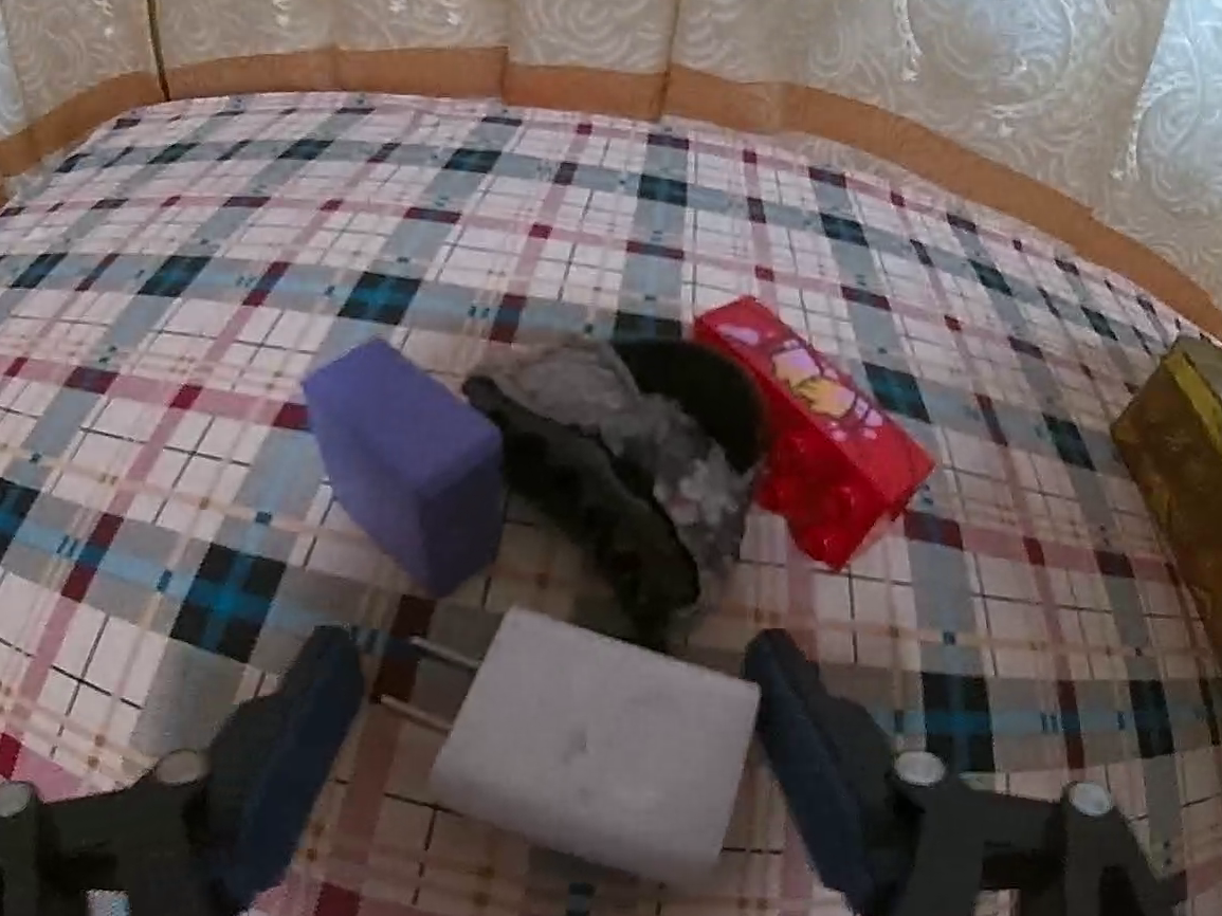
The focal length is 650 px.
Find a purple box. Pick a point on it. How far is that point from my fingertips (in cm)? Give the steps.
Where the fingertips would meet: pixel (549, 641), depth ≈ 13.1 cm
Purple box: pixel (413, 461), depth ≈ 10.6 cm
Ahead = object depth - fingertip depth = 10.6 - 13.1 = -2.5 cm
Right of the fingertips ≈ -2.3 cm
Down from the fingertips ≈ -3.7 cm
Straight-line distance = sqrt(ahead^2 + right^2 + down^2) = sqrt((-2.5)^2 + (-2.3)^2 + (-3.7)^2) = 5.0 cm
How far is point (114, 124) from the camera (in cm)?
30.3
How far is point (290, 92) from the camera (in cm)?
31.0
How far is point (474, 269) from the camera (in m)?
0.207
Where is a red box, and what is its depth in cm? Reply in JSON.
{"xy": [842, 471], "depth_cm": 12.5}
